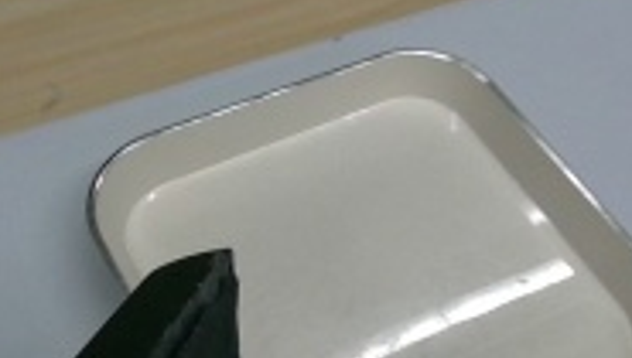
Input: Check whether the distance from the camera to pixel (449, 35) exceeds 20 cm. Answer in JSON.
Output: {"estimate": true}
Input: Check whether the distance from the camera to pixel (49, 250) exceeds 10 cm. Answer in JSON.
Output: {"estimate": true}
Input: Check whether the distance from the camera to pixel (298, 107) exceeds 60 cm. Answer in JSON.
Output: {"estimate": false}
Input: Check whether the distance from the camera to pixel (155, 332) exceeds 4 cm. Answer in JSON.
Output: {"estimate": true}
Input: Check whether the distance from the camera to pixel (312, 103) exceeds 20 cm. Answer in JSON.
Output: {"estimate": true}
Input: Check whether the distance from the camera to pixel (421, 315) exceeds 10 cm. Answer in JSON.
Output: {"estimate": true}
